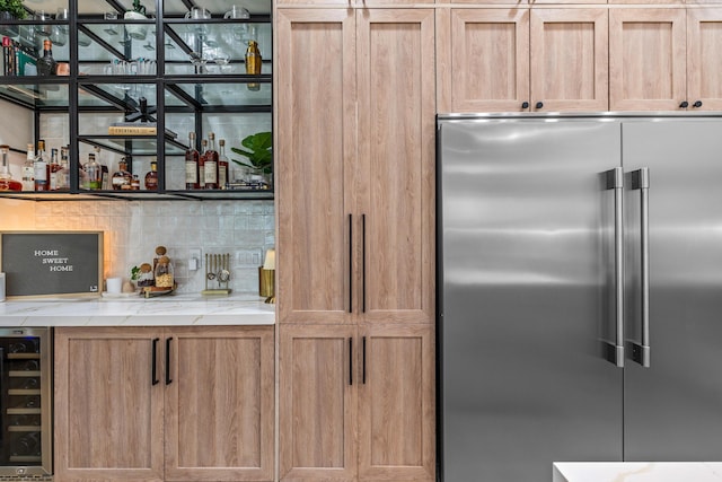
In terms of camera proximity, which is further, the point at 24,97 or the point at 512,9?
the point at 24,97

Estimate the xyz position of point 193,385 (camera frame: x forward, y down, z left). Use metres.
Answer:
(1.90, 0.63, 0.73)

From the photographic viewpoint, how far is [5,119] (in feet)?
7.62

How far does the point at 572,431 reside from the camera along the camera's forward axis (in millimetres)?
1787

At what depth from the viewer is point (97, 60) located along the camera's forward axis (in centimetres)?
245

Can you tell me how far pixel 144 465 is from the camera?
1889 mm

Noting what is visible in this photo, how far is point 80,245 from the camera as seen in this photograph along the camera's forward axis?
2479mm

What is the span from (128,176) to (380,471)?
1.92 m

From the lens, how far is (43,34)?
2.24 meters

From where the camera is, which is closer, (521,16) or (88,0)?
(521,16)

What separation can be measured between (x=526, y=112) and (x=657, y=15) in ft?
2.28

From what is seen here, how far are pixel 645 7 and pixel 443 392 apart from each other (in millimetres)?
1860

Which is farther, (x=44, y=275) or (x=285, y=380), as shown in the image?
(x=44, y=275)

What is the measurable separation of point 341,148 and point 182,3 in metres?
1.32

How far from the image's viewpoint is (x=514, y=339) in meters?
1.78

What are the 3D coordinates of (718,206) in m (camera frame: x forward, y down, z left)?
(1.72, -0.14, -1.41)

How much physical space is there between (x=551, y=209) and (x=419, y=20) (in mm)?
986

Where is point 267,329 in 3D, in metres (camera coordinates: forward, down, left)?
(1.90, 0.38, 0.41)

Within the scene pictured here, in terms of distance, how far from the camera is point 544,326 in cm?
177

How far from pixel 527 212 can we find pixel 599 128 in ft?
1.46

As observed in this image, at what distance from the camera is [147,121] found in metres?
2.28
